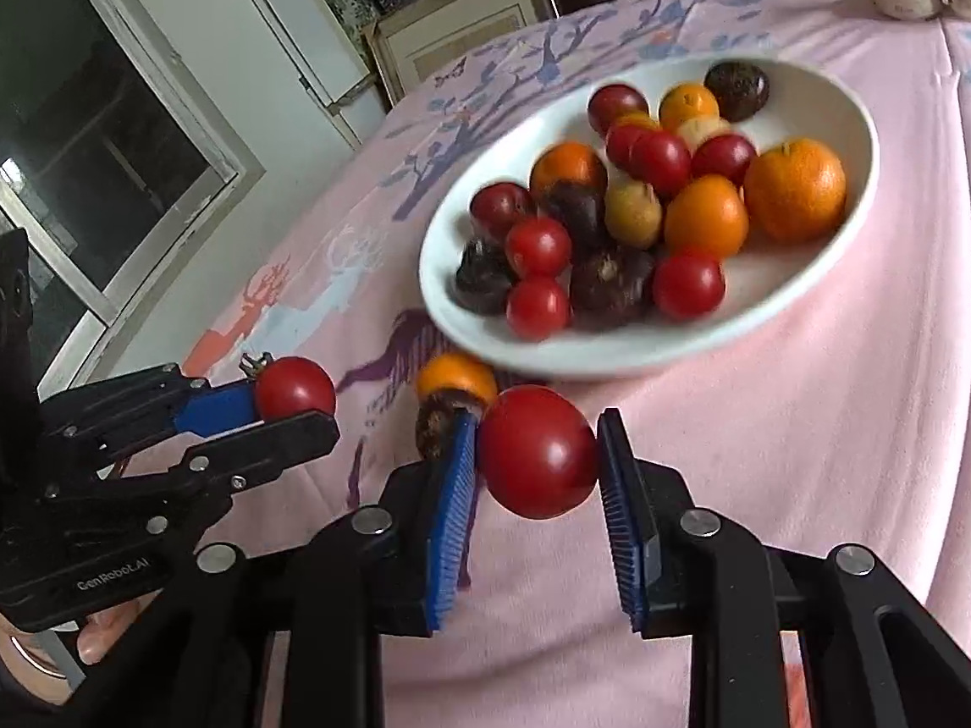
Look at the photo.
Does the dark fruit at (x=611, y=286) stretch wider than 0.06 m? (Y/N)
N
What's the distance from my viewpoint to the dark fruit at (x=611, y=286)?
0.221 m
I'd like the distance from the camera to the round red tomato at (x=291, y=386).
0.164 m
